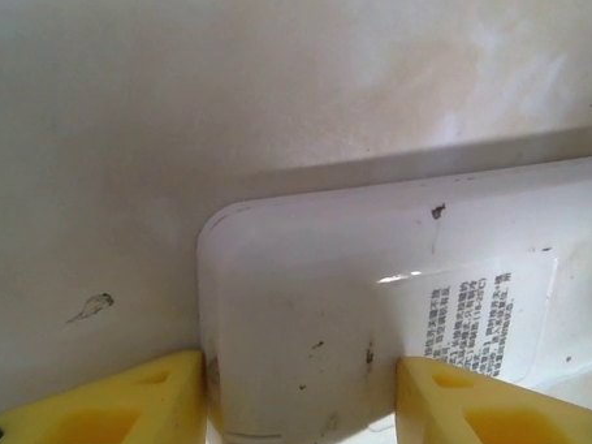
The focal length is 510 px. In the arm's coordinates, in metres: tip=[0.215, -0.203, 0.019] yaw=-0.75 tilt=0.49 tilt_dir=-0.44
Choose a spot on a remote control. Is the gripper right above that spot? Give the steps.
Remote control: at (411, 291)
Going straight down, the gripper lands at: (302, 377)
Gap right in the picture ≈ 0.015 m
Gap up in the picture ≈ 0.019 m
Picture right, in the arm's axes = (cos(yaw), sin(yaw)) = (cos(-0.75), sin(-0.75)) = (0.732, -0.682)
Picture up, in the arm's axes = (-sin(yaw), cos(yaw)) = (0.682, 0.732)
Move = gap right × picture right + gap up × picture up = 0.015 × (0.732, -0.682) + 0.019 × (0.682, 0.732) = (0.024, 0.004) m
Target = tip + move = (0.215, -0.203) + (0.024, 0.004) = (0.239, -0.199) m
Distance to move = √(0.024² + 0.004²) = 0.024 m
Lined up (within 0.02 m)? 0.024 ≥ 0.02, so no
